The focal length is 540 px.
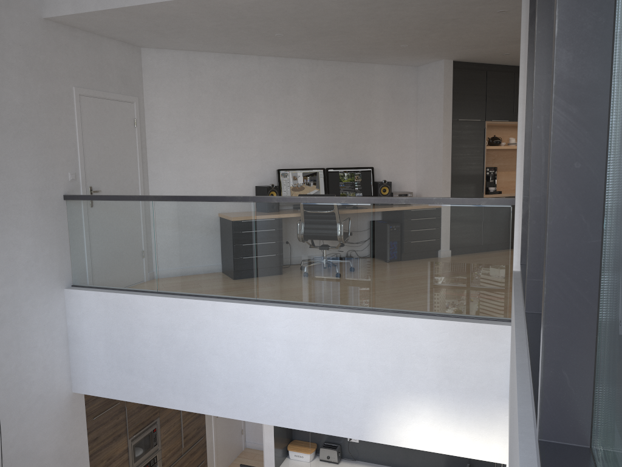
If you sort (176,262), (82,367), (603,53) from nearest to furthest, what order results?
1. (603,53)
2. (176,262)
3. (82,367)

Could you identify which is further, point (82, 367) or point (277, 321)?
point (82, 367)

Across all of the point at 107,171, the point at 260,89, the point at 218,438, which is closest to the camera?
the point at 107,171

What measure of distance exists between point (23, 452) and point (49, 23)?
389 centimetres

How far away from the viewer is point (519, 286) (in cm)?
330

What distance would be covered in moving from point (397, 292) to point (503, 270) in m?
0.79

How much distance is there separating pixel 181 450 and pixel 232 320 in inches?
139

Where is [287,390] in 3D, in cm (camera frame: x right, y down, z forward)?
(-20, 131, 451)

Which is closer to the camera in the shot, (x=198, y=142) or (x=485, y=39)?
(x=485, y=39)

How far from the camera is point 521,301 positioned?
2.96 meters

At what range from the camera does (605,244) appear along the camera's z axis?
4.13ft

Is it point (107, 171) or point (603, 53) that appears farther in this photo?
point (107, 171)

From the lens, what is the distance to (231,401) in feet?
15.5

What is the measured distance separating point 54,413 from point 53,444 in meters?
0.29

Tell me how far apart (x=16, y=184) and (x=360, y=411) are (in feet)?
11.5

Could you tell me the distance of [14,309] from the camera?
4688mm

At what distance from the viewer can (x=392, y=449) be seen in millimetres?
6837

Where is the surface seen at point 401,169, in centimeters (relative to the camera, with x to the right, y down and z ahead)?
(132, -93, 786)

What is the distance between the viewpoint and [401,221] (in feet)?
13.4

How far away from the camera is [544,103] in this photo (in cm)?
240

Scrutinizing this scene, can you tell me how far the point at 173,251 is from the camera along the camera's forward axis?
4.84 meters

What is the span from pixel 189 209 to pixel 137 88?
7.26 feet

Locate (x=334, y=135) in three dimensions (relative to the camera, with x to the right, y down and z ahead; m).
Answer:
(0.32, -1.34, 7.33)
